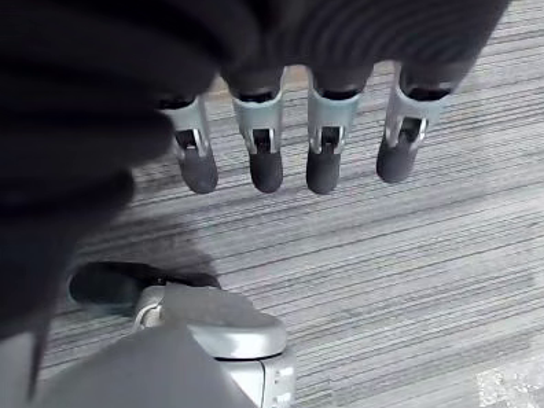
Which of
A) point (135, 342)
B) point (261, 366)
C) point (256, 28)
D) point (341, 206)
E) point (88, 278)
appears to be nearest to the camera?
point (256, 28)

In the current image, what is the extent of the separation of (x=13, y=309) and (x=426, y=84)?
0.358 ft

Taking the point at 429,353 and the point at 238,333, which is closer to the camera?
the point at 238,333

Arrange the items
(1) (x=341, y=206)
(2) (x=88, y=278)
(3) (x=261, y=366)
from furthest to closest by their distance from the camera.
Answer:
1. (1) (x=341, y=206)
2. (2) (x=88, y=278)
3. (3) (x=261, y=366)

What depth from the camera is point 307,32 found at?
9.2cm

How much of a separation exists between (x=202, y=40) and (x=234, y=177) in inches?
18.91

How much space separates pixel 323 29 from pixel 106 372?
0.505ft

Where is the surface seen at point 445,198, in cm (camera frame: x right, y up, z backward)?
(24.1, 0.6, -61.5)

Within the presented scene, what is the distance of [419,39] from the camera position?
0.319ft

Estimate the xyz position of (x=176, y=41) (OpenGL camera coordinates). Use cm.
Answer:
(-1.4, 2.3, -6.5)

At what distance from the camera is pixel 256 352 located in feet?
0.93

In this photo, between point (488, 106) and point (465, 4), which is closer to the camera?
point (465, 4)

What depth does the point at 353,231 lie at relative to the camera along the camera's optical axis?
0.58m

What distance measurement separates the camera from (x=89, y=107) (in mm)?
62

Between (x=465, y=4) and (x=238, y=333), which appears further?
(x=238, y=333)

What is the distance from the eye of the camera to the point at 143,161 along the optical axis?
76mm

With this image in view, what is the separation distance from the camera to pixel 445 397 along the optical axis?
60.0 cm

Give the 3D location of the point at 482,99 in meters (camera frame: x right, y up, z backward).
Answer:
(0.292, 0.142, -0.632)

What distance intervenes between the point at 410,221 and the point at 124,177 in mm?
570

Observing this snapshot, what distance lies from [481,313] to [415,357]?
117 millimetres

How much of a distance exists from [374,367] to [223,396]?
47.0 centimetres

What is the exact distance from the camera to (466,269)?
616 mm

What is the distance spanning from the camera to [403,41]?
0.319 feet
